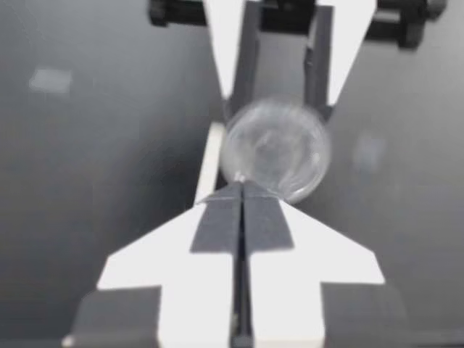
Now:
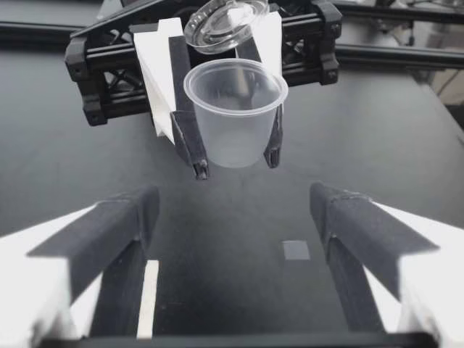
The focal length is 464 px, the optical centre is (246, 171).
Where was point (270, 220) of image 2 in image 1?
[337, 133]
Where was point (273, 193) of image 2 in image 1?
[343, 106]
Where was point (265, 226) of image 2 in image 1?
[331, 137]
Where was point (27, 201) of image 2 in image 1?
[88, 54]
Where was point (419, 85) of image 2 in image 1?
out of view
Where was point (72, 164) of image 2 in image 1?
[137, 28]
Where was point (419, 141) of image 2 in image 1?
out of view
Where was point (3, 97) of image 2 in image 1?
out of view
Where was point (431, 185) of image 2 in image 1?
out of view
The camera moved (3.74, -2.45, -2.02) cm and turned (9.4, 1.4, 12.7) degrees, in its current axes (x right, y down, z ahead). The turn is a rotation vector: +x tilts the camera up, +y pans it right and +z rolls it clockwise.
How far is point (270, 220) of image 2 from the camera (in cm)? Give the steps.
Same point in image 1: (337, 133)
Lens distortion: small
Without the rotation = (337, 133) rotated by (-9.4, -1.4, -12.7) degrees = (323, 191)
Shift in x = 323 − 270 = 53 px
Pixels from centre = 323 − 246 = 77 px
Depth = (focal length × move right − pixels from centre × move ahead) ÷ shift = (464 × 3.74 − 77 × (-2.02)) ÷ 53 = (1735.36 − (-155.54)) ÷ 53 = 1890.9 ÷ 53 = 35.7 cm
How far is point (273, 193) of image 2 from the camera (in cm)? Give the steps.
Same point in image 1: (343, 106)
Lens distortion: small
Without the rotation = (343, 106) rotated by (-9.4, -1.4, -12.7) degrees = (322, 164)
Shift in x = 322 − 273 = 49 px
Pixels from centre = 322 − 246 = 76 px
Depth = (focal length × move right − pixels from centre × move ahead) ÷ shift = (464 × 3.74 − 76 × (-2.02)) ÷ 49 = (1735.36 − (-153.52)) ÷ 49 = 1888.88 ÷ 49 = 38.5 cm
